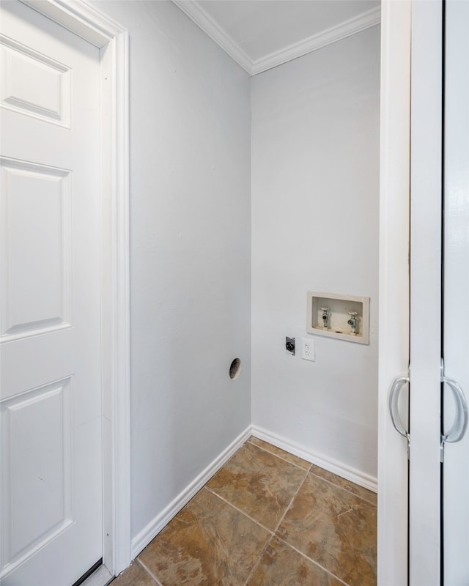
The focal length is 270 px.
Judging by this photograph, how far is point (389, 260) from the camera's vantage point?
0.68 metres

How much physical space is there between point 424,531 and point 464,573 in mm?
101

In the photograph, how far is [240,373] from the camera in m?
1.79

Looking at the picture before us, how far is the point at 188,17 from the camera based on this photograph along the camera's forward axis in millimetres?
1282

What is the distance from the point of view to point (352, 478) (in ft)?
5.02

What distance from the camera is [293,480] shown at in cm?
153

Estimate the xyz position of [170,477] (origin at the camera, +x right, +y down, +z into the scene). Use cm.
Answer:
(-31, 90, 130)

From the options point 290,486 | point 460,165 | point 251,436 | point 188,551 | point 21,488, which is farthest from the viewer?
point 251,436

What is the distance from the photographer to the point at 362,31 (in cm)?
137

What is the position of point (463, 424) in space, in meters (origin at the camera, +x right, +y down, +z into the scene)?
(0.51, 0.29, 0.59)

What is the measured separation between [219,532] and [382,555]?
0.83m

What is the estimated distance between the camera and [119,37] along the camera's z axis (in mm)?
999

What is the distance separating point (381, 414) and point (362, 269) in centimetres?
92

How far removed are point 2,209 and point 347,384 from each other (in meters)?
1.74

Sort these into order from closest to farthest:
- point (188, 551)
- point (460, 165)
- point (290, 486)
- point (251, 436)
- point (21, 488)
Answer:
1. point (460, 165)
2. point (21, 488)
3. point (188, 551)
4. point (290, 486)
5. point (251, 436)

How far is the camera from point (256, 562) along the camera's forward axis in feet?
3.65

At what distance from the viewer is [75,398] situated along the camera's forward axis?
102 centimetres

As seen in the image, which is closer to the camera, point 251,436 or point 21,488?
point 21,488

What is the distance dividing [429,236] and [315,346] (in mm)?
1117

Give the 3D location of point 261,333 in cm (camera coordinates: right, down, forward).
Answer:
(19, 28, 185)

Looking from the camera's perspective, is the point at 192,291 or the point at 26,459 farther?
the point at 192,291

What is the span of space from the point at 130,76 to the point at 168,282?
833 mm
